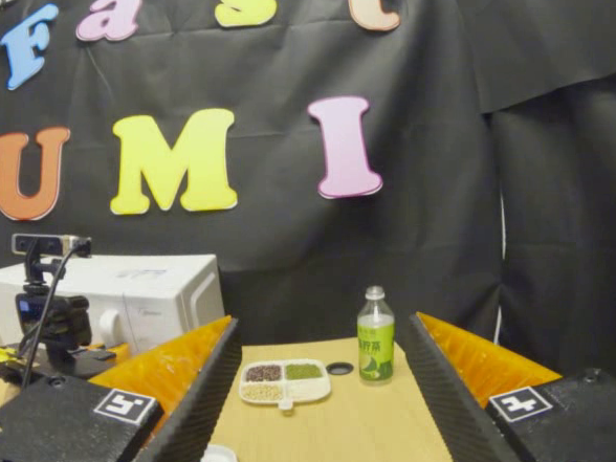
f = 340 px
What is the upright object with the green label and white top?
A drink bottle
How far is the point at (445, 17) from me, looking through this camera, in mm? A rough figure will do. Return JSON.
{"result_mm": 808}
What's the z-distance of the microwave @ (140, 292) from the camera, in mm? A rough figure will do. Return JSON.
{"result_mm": 423}
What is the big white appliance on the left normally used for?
It is normally used for heating food.
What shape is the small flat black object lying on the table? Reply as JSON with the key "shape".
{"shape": "round"}
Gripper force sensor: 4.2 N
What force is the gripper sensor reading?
The gripper force sensor is reading 4.2 N.
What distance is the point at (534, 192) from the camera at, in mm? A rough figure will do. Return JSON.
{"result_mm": 716}
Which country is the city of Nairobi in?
Nairobi is in Kenya.
